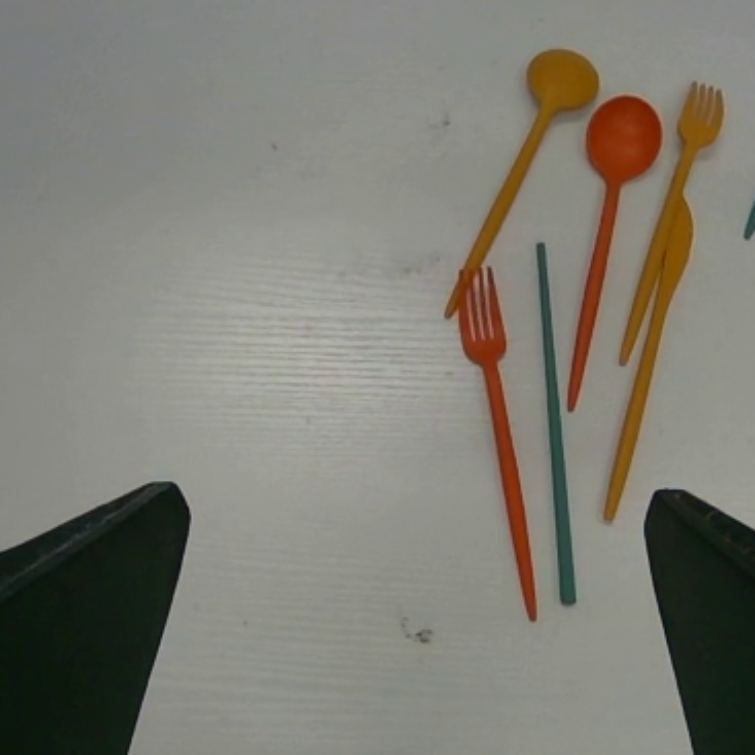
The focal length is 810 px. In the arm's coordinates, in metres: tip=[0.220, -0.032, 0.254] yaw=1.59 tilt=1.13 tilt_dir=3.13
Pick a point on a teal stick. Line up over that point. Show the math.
Teal stick: at (542, 254)
Going straight down, the gripper lands at: (398, 570)
Offset right in the image ≈ 0.072 m
Offset up in the image ≈ 0.165 m
Image right, in the arm's axes = (cos(yaw), sin(yaw)) = (cos(1.59), sin(1.59)) = (-0.019, 1.000)
Image up, in the arm's axes = (-sin(yaw), cos(yaw)) = (-1.000, -0.019)
Move = offset right × image right + offset up × image up = 0.072 × (-0.019, 1.000) + 0.165 × (-1.000, -0.019) = (-0.166, 0.069) m
New position = tip + move = (0.220, -0.032) + (-0.166, 0.069) = (0.054, 0.037) m
Distance to move = √((-0.166)² + 0.069²) = 0.180 m
Lined up before moving (within 0.02 m)? 0.180 ≥ 0.02, so no
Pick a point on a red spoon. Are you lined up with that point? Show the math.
Red spoon: at (624, 140)
Going straight down, the gripper lands at: (398, 570)
Offset right in the image ≈ 0.116 m
Offset up in the image ≈ 0.225 m
Image right, in the arm's axes = (cos(yaw), sin(yaw)) = (cos(1.59), sin(1.59)) = (-0.019, 1.000)
Image up, in the arm's axes = (-sin(yaw), cos(yaw)) = (-1.000, -0.019)
Move = offset right × image right + offset up × image up = 0.116 × (-0.019, 1.000) + 0.225 × (-1.000, -0.019) = (-0.227, 0.112) m
New position = tip + move = (0.220, -0.032) + (-0.227, 0.112) = (-0.007, 0.080) m
Distance to move = √((-0.227)² + 0.112²) = 0.253 m
Lined up (within 0.02 m)? 0.253 ≥ 0.02, so no
